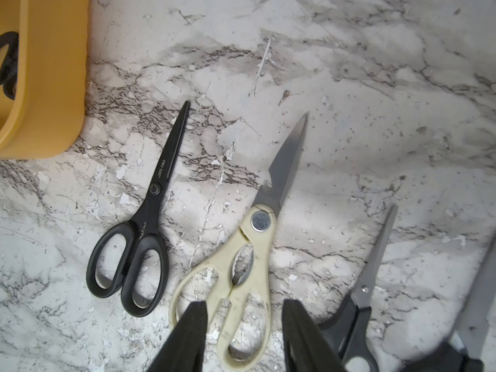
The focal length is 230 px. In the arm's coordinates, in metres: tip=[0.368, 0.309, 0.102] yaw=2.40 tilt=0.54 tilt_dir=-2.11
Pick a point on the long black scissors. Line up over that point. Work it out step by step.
Long black scissors: at (453, 365)
Spot straight below the gripper: (252, 263)
Offset right in the image ≈ 0.139 m
Offset up in the image ≈ -0.061 m
Image right, in the arm's axes = (cos(yaw), sin(yaw)) = (cos(2.40), sin(2.40)) = (-0.737, 0.675)
Image up, in the arm's axes = (-sin(yaw), cos(yaw)) = (-0.675, -0.737)
Move = offset right × image right + offset up × image up = 0.139 × (-0.737, 0.675) + (-0.061) × (-0.675, -0.737) = (-0.061, 0.139) m
Goal = tip + move = (0.368, 0.309) + (-0.061, 0.139) = (0.307, 0.448) m
Length of the move = √((-0.061)² + 0.139²) = 0.152 m
Lined up to begin with (within 0.02 m)? 0.152 ≥ 0.02, so no
